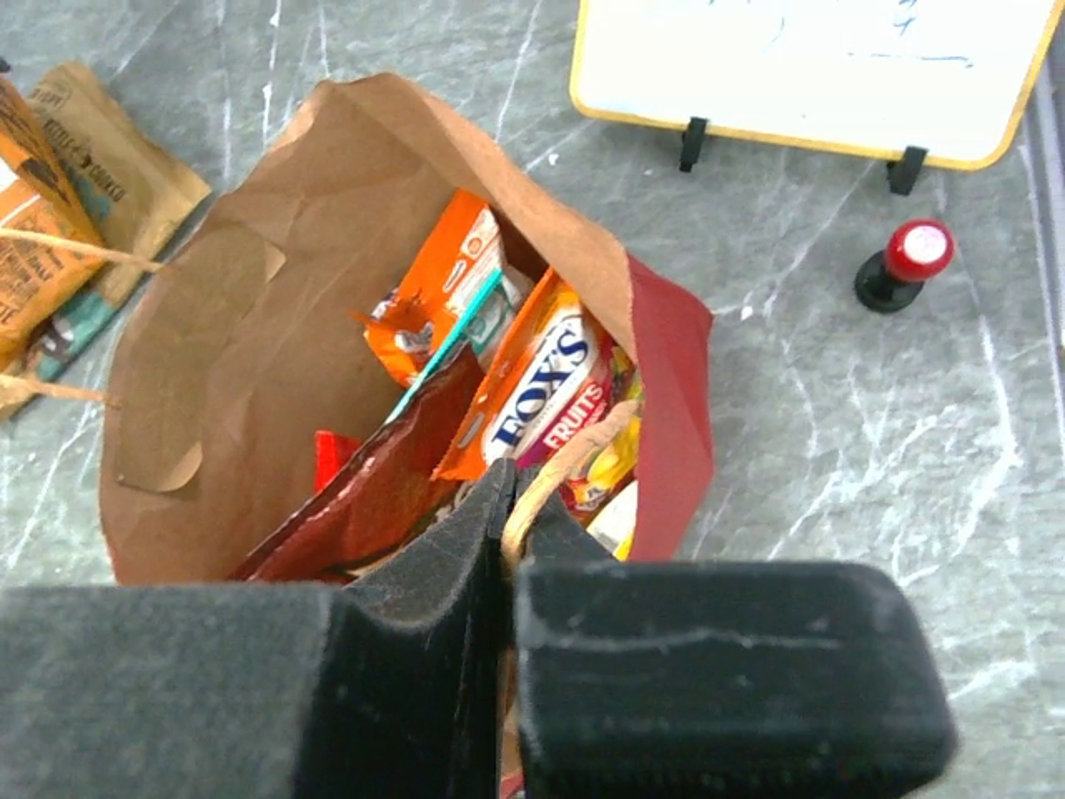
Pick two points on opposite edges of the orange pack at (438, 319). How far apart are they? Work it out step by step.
True size ~ 10.1 cm
Edge pixels: (393, 377), (501, 242)
Apparent size = sqrt((501 - 393)**2 + (377 - 242)**2) = 173 px
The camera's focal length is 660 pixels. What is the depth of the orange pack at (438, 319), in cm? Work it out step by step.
Distance = focal length * true size / apparent size = 660 * 10.1 / 173 = 38.5 cm
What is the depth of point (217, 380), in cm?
33.6
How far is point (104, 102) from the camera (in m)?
0.572
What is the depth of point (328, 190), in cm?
32.9
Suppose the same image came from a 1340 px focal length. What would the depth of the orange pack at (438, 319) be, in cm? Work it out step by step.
Distance = focal length * true size / apparent size = 1340 * 10.1 / 173 = 78.2 cm
